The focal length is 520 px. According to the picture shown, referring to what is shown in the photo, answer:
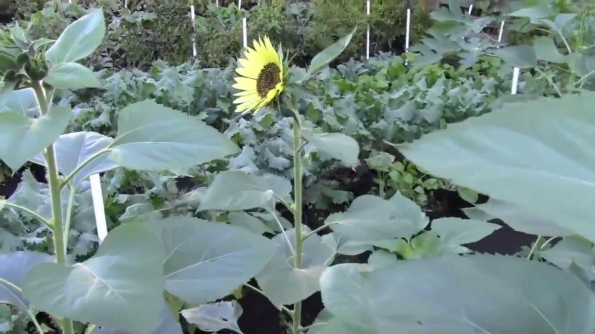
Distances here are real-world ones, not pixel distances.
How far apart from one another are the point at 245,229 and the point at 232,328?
0.27 meters

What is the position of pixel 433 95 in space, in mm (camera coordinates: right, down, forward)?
(421, -222, 1611)

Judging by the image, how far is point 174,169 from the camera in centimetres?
42

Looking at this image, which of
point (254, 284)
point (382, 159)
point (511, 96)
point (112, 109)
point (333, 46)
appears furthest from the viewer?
point (112, 109)

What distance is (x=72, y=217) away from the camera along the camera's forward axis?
2.95 feet

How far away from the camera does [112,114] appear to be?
5.21 feet

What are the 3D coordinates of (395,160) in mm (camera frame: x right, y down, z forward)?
(274, -19, 1454)

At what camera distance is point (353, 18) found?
3.16 meters

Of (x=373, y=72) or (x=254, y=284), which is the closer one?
(x=254, y=284)

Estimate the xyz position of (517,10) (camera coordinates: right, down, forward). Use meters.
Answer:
(0.36, -0.26, 0.85)

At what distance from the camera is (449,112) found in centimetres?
153

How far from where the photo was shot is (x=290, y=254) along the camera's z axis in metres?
0.70

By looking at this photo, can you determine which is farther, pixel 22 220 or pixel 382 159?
pixel 382 159

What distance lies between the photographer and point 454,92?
158 cm

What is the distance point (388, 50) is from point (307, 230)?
2742 millimetres

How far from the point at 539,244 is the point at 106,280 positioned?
567mm

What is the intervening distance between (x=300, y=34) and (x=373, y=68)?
0.82 metres

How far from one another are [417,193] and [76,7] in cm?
238

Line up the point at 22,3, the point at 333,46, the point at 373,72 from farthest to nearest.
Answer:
the point at 22,3 → the point at 373,72 → the point at 333,46

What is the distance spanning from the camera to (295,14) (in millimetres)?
3119

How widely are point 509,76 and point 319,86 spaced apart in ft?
2.26

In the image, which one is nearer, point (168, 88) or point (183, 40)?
point (168, 88)

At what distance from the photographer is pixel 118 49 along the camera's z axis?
8.77 ft
